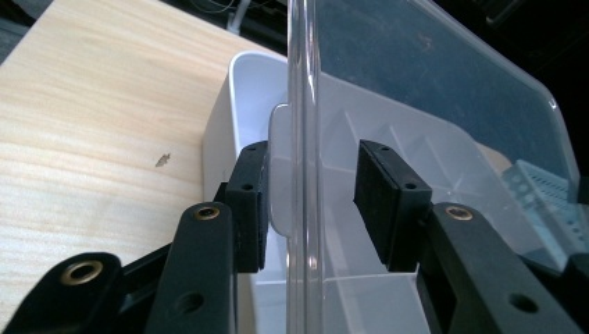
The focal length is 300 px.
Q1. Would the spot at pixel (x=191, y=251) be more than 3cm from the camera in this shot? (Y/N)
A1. Y

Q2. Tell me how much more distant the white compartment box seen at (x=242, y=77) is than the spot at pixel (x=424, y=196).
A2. 16.1cm

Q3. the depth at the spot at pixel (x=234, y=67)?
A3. 20.8cm

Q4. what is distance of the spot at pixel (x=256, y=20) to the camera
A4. 175.9cm

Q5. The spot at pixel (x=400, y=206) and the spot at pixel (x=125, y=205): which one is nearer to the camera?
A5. The spot at pixel (x=400, y=206)

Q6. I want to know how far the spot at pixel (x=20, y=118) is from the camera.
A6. 19.0cm

